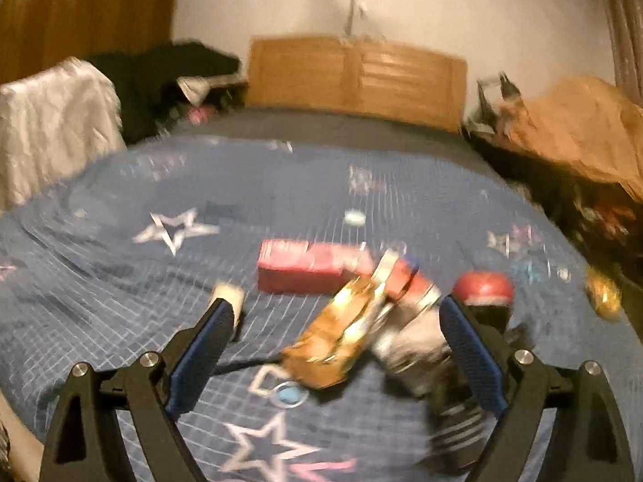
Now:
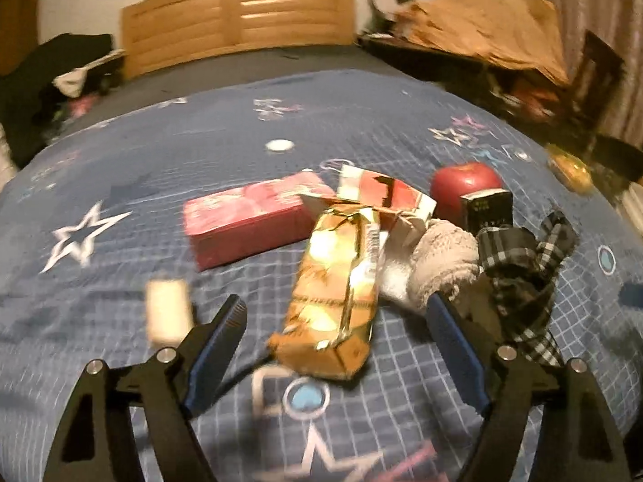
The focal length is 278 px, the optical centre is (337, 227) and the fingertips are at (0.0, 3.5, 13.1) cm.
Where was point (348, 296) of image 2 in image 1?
[342, 337]
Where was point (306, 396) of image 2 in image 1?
[288, 393]
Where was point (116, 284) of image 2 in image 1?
[193, 275]
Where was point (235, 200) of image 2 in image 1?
[300, 251]
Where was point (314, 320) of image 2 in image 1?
[314, 345]
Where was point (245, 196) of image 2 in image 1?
[309, 250]
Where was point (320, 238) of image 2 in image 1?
[341, 297]
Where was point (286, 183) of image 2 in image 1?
[342, 251]
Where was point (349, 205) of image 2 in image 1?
[370, 282]
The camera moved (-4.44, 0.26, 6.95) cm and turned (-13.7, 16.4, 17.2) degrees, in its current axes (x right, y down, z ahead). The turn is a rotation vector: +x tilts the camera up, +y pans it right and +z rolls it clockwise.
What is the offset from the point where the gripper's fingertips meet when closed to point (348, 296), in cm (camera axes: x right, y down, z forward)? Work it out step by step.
Match in image 1: (342, 337)
Lens distortion: small
Without the rotation = (342, 337) rotated by (13.7, -16.4, -17.2) degrees = (286, 273)
Disparity in x = 286 − 348 = -62 px
Pixels from centre = 286 − 337 = -51 px
Depth = (focal length × move right − pixels from centre × move ahead) / disparity = (278 × (-4.44) − (-51) × 6.95) / (-62) = (-1234.32 − (-354.45)) / (-62) = -879.87 / (-62) = 14.2 cm
Right of the camera = (x − centre x) × depth / focal length = (348 − 337) × 14.2 / 278 = 0.6 cm
Down from the camera = (y − centre y) × depth / focal length = (296 − 227) × 14.2 / 278 = 3.5 cm
From the fingertips = (right, down, depth) − fingertips = (0.6, 3.5, 14.2) − (0.0, 3.5, 13.1) = (0.6, 0.0, 1.1) cm
Between the fingers? maybe
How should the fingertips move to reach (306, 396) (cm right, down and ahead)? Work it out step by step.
Match in image 1: (288, 393)
Lens distortion: too large to triangulate
Estimated depth ≈ 14.2 cm
Right of the camera ≈ -1.9 cm
Down from the camera ≈ 10.0 cm
From the fingertips = (right, down, depth) − fingertips = (-1.9, 10.0, 14.2) − (0.0, 3.5, 13.1) = (-1.9, 6.5, 1.1) cm
Between the fingers? no
